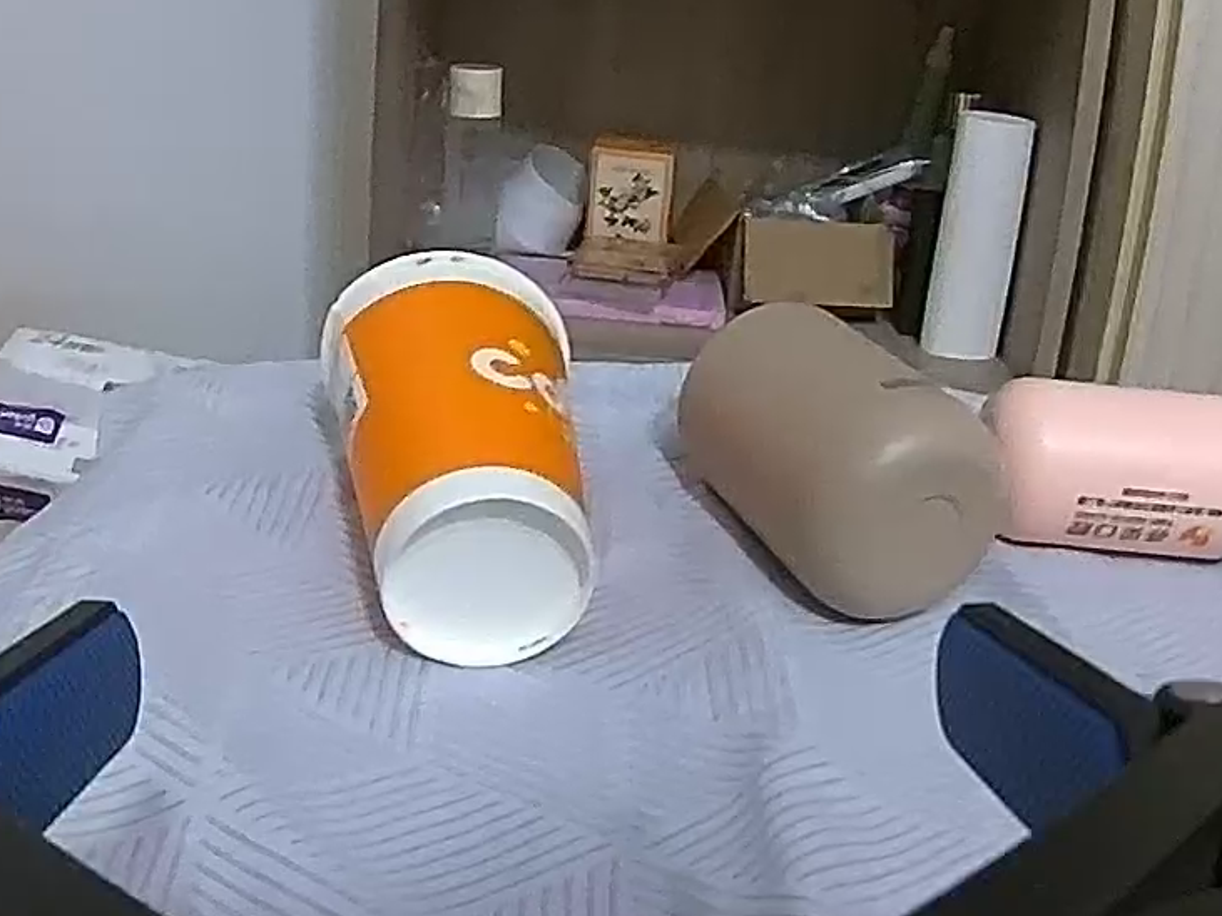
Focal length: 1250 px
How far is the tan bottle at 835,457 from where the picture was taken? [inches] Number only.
14.1
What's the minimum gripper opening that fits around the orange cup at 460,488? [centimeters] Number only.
6.9
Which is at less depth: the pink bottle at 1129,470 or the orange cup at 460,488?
orange cup
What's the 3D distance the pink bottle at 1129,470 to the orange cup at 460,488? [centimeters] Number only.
24.1
